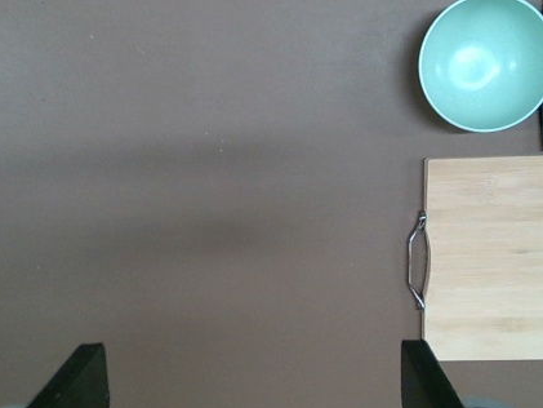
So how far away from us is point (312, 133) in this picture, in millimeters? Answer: 546 mm
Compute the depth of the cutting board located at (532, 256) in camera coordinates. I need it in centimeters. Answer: 55.0 cm
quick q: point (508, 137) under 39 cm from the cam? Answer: no
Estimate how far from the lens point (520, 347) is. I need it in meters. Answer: 0.575 m
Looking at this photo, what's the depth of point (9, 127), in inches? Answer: 22.4 in
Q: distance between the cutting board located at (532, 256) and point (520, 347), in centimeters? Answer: 11.0 cm
